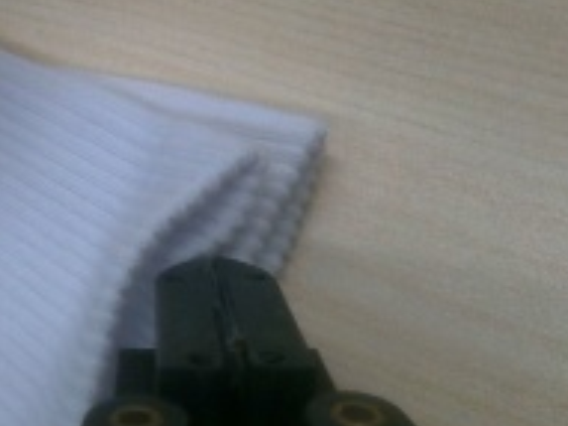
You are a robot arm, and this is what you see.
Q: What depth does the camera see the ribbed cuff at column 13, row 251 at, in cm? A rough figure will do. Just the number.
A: 11
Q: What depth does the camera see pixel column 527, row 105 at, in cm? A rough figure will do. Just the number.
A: 13
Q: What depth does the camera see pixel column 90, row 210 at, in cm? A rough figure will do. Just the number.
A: 11
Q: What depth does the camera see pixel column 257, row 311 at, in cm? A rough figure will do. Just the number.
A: 8
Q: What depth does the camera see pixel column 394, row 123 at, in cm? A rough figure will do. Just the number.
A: 13
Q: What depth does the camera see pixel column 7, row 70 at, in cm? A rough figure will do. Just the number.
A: 13
